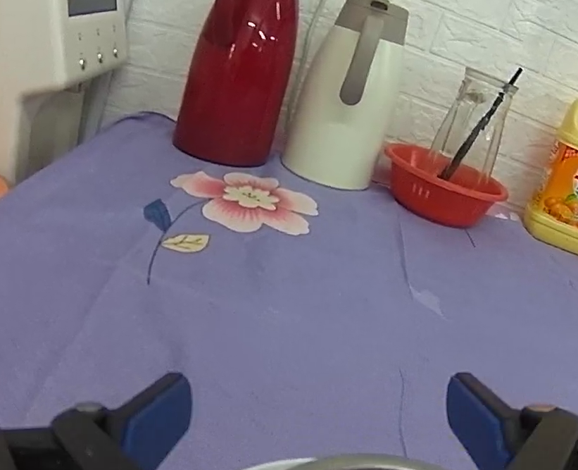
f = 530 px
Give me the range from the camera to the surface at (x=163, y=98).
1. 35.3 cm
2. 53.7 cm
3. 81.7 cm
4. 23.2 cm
3
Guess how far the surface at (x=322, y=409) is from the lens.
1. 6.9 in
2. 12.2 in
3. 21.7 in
2
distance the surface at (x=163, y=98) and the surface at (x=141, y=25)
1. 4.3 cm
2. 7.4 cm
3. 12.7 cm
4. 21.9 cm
3
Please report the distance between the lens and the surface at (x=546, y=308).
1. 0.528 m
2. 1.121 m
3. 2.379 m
1
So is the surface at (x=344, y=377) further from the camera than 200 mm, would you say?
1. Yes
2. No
1
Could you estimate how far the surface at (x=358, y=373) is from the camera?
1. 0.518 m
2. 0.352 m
2
